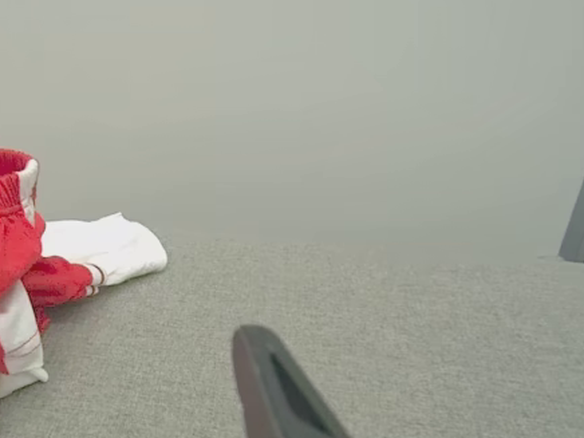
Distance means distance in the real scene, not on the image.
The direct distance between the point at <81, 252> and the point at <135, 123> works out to 39 centimeters.
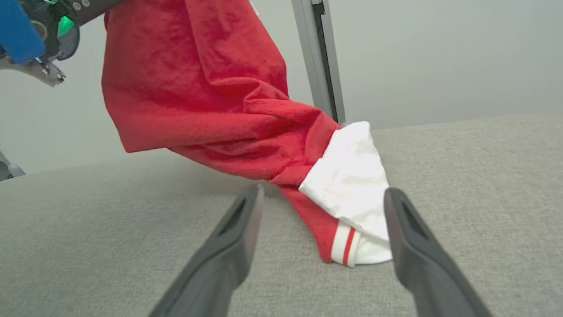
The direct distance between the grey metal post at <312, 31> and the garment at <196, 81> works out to 41 centimeters.
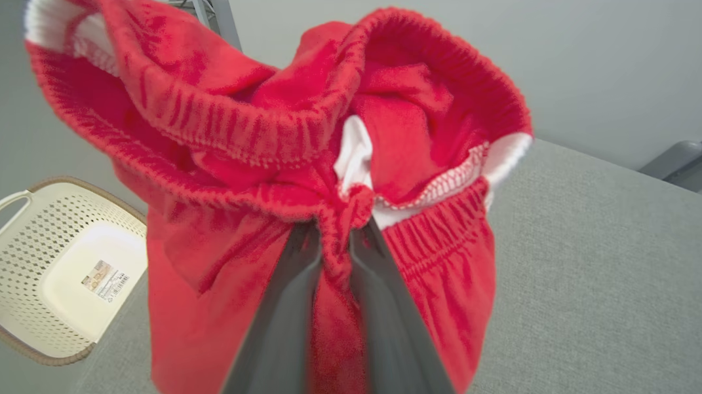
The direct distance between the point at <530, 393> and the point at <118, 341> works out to 31 centimeters.
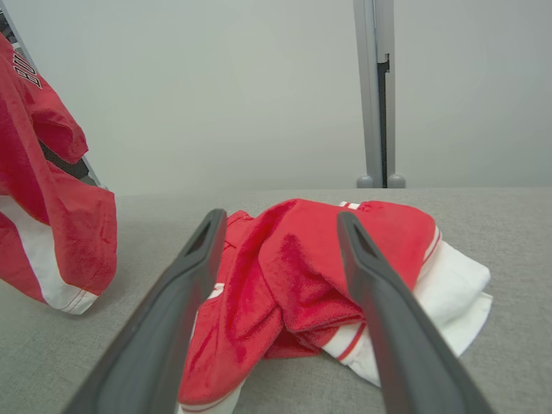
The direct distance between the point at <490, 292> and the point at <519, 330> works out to 3 centimeters.
